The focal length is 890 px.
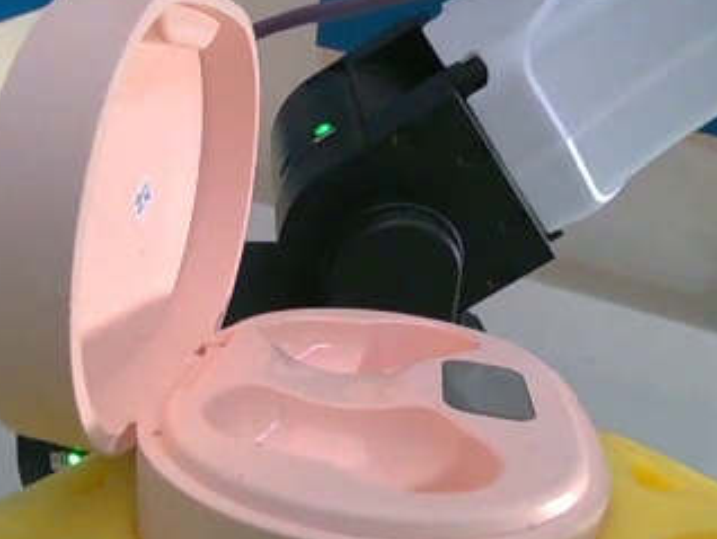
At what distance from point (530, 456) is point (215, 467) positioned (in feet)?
0.085

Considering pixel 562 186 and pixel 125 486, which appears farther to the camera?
pixel 562 186

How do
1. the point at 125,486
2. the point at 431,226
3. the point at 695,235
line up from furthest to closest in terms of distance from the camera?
the point at 695,235
the point at 431,226
the point at 125,486

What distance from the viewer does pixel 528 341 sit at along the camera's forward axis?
642 mm

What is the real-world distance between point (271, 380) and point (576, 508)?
1.18 inches

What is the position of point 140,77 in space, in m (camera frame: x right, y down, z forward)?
(-0.020, -0.018, 0.082)

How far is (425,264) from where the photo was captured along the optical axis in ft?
0.696

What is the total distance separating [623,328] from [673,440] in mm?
121

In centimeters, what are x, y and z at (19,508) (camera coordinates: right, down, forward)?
(-2.9, 2.0, 7.9)

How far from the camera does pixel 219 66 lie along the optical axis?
0.096 metres

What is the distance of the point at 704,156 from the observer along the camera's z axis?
694mm

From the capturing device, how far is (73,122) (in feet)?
0.197

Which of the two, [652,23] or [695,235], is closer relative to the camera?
[652,23]

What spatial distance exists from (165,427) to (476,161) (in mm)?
150

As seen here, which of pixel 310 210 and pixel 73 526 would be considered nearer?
pixel 73 526

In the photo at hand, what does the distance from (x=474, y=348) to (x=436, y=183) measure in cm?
12.0

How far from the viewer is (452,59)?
0.226 m

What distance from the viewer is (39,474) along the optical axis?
0.834 ft

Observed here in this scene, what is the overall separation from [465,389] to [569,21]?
148mm

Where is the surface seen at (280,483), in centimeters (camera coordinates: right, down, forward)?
(-0.6, 1.5, 6.7)

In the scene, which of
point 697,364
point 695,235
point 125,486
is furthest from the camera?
point 695,235

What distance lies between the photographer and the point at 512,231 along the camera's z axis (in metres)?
0.225

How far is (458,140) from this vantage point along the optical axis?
21.1 centimetres
